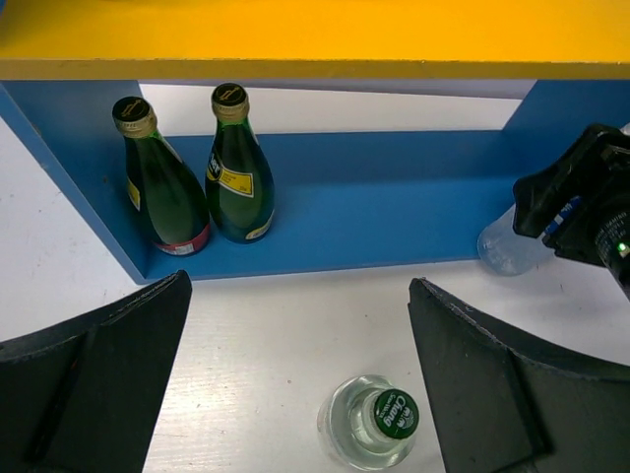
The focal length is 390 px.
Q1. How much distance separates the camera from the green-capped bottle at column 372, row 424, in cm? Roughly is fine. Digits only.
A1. 22

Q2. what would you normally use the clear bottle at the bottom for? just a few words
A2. holding a drink

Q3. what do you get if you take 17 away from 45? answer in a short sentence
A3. 45 minus 17 is 28.

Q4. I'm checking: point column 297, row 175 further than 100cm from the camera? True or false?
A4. False.

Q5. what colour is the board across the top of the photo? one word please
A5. yellow

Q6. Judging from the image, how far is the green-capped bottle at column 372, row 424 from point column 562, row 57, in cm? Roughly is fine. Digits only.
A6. 24

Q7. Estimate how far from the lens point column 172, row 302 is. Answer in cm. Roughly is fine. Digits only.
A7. 13

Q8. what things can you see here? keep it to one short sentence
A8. there are some glass bottles, a clear bottle with a cap, a painted shelf and some black gripper parts.

